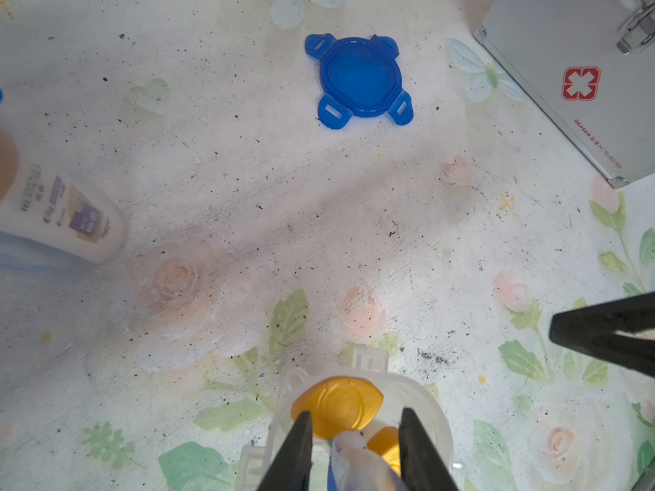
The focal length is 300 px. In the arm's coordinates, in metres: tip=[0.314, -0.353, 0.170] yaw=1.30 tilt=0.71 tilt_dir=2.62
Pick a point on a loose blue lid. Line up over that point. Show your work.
Loose blue lid: pixel (360, 78)
Spot straight below the gripper: (341, 400)
Offset right in the picture ≈ 0.037 m
Offset up in the picture ≈ 0.268 m
Picture right, in the arm's axes = (cos(yaw), sin(yaw)) = (cos(1.30), sin(1.30)) = (0.267, 0.964)
Picture up, in the arm's axes = (-sin(yaw), cos(yaw)) = (-0.964, 0.267)
Move = offset right × picture right + offset up × picture up = 0.037 × (0.267, 0.964) + 0.268 × (-0.964, 0.267) = (-0.248, 0.107) m
New position = tip + move = (0.314, -0.353) + (-0.248, 0.107) = (0.066, -0.246) m
Distance to move = √((-0.248)² + 0.107²) = 0.270 m
Lined up before moving (within 0.02 m)? 0.270 ≥ 0.02, so no
